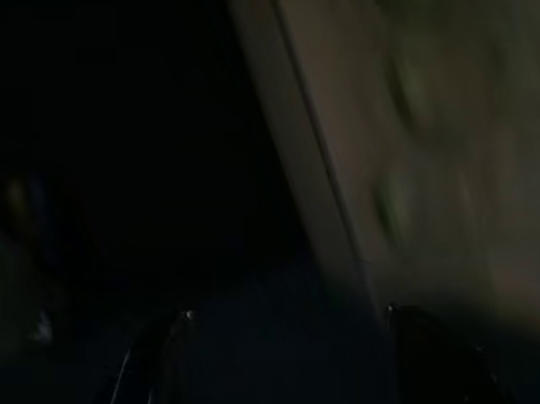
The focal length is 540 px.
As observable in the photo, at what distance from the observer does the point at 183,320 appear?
0.332 ft

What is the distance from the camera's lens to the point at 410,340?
0.095 meters

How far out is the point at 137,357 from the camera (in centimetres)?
8.7

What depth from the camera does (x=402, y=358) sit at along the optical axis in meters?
0.094

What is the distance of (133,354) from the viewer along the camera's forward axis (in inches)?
3.47
